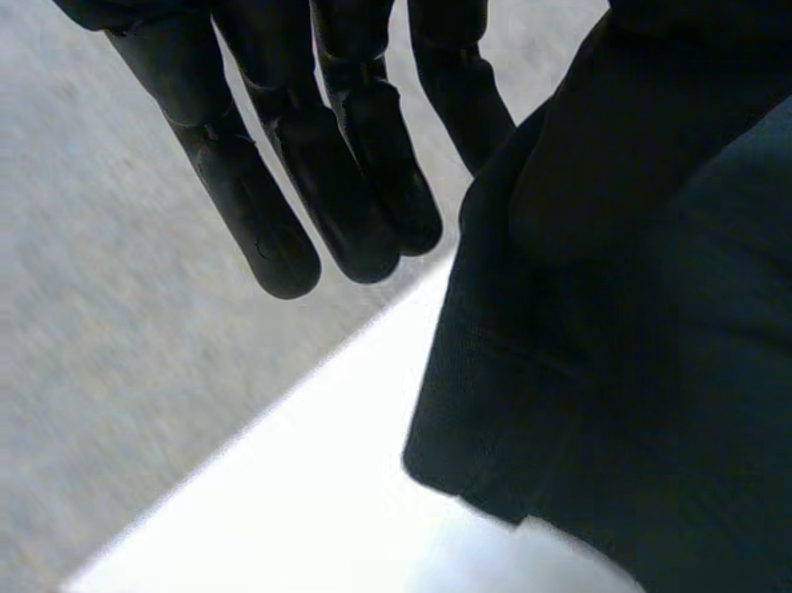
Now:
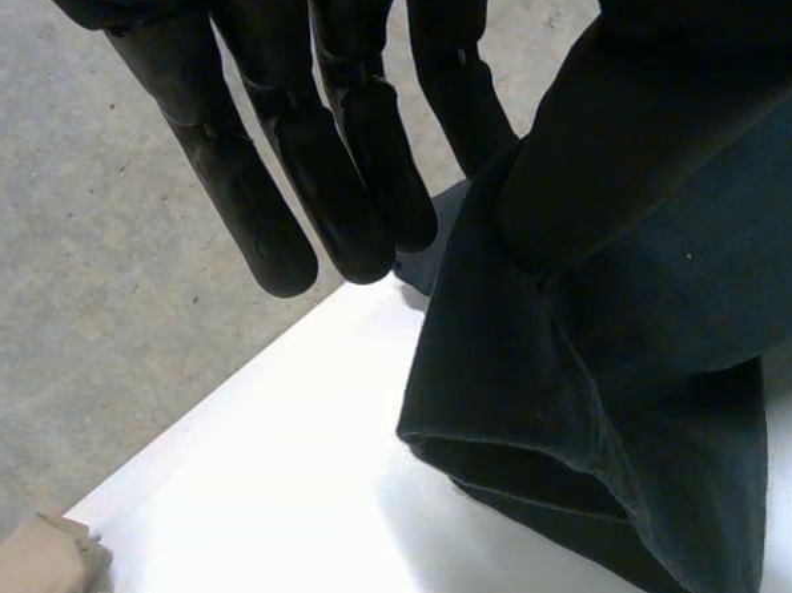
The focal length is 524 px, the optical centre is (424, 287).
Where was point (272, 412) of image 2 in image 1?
[295, 483]
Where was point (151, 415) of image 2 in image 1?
[157, 475]
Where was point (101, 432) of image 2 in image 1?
[106, 495]
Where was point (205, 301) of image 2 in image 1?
[216, 357]
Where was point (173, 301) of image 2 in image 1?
[184, 357]
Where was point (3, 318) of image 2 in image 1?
[9, 379]
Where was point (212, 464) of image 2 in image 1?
[234, 539]
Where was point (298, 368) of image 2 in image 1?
[318, 433]
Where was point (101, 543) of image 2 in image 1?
out of view
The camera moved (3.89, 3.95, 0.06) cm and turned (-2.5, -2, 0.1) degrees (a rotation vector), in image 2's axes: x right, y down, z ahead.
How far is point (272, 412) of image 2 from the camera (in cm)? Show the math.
Same point in image 1: (295, 483)
Lens distortion: small
Without the rotation = (295, 483) rotated by (2.5, 2, -0.1) degrees = (316, 456)
Parallax in x = 316 - 272 = 44 px
Pixels from centre = 316 - 424 = -108 px
Depth = (focal length * move right - pixels from centre * move ahead) / parallax = (524 * 3.89 - (-108) * 0.06) / 44 = (2038.36 - (-6.48)) / 44 = 2044.84 / 44 = 46.5 cm
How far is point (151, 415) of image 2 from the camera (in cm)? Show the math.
Same point in image 1: (157, 475)
Lens distortion: small
Without the rotation = (157, 475) rotated by (2.5, 2, -0.1) degrees = (184, 447)
Parallax in x = 184 - 151 = 33 px
Pixels from centre = 184 - 424 = -240 px
Depth = (focal length * move right - pixels from centre * move ahead) / parallax = (524 * 3.89 - (-240) * 0.06) / 33 = (2038.36 - (-14.4)) / 33 = 2052.76 / 33 = 62.2 cm
